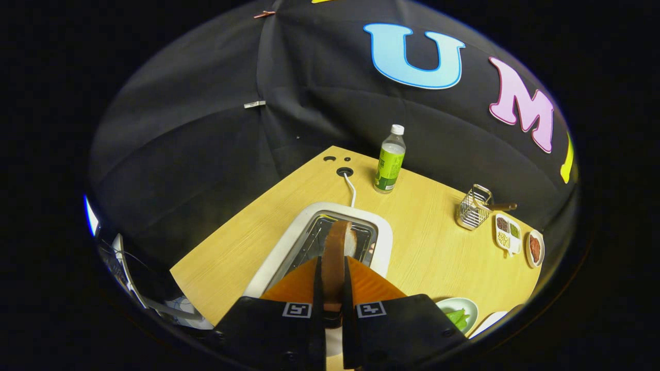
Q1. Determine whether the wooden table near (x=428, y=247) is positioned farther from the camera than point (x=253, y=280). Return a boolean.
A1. True

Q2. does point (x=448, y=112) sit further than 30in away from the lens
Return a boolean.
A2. False

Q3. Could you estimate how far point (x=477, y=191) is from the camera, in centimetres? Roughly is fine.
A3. 36cm.

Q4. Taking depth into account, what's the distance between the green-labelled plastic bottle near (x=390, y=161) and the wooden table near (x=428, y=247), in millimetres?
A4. 260mm.

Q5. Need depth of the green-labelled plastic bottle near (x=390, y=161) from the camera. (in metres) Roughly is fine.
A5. 0.40m.

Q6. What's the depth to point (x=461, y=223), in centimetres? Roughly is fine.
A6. 36cm.

